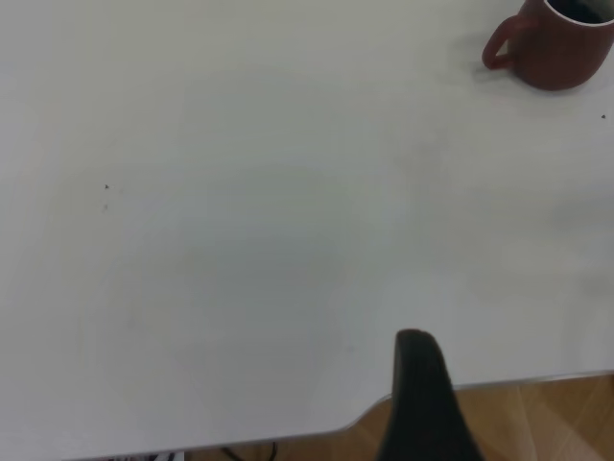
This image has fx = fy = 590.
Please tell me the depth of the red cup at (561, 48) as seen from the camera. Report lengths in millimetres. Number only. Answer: 530
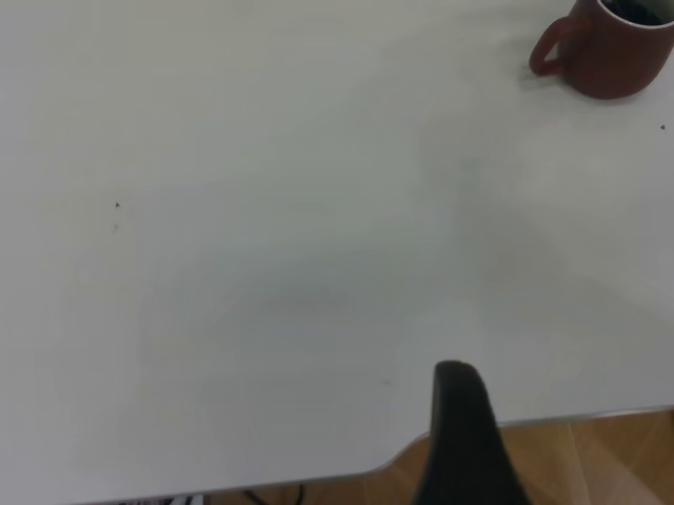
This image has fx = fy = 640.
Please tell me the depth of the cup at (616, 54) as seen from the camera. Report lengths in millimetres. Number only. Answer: 532
